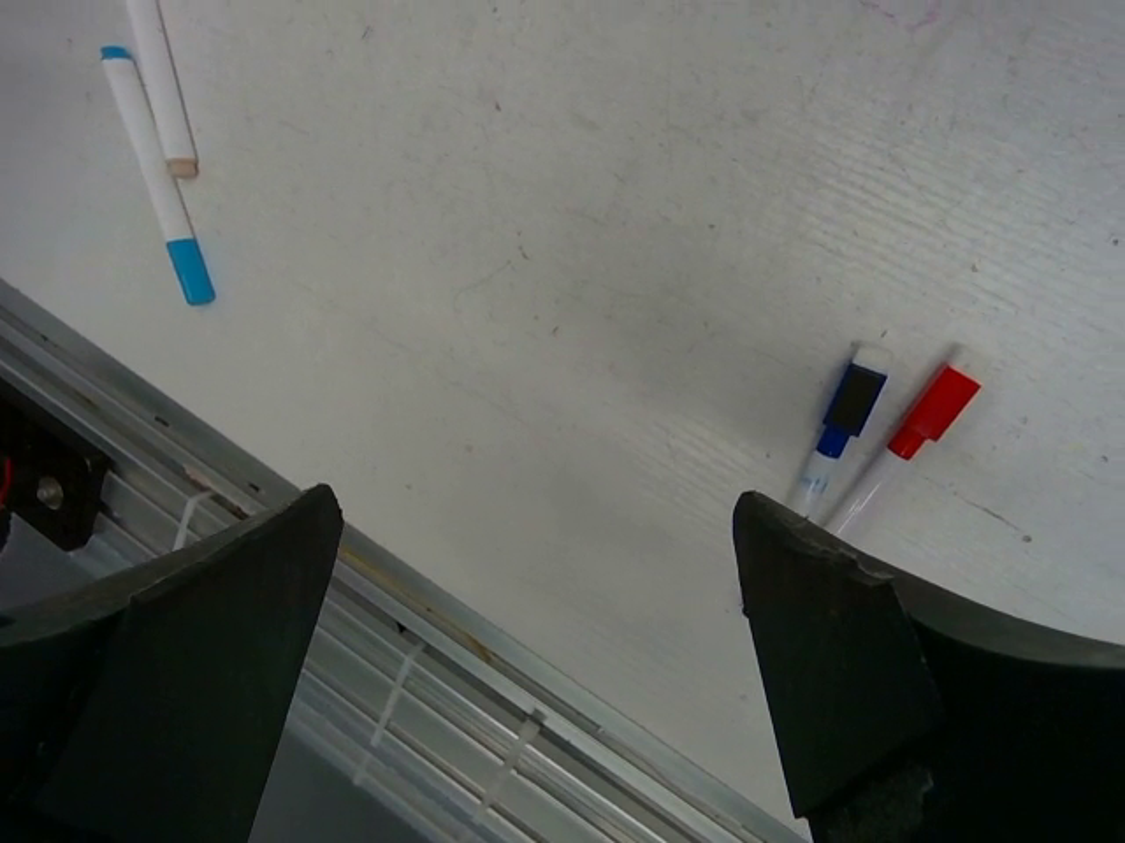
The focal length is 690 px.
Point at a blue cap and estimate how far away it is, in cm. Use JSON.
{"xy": [185, 253], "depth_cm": 32.6}
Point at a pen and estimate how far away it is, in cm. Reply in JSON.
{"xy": [865, 376], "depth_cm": 22.9}
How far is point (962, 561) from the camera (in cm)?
24.2
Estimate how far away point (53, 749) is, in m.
0.07
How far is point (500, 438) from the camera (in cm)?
29.6
